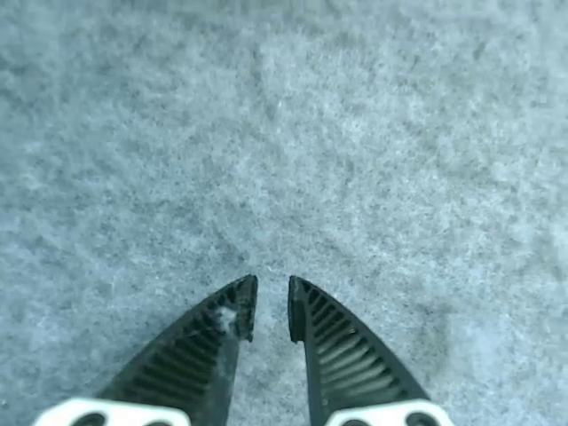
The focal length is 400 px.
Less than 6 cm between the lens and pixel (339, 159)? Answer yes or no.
No.
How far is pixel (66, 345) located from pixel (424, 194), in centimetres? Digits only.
12.9
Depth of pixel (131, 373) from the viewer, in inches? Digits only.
3.3
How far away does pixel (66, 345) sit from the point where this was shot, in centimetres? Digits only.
12.0
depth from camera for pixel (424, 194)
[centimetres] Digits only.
14.9
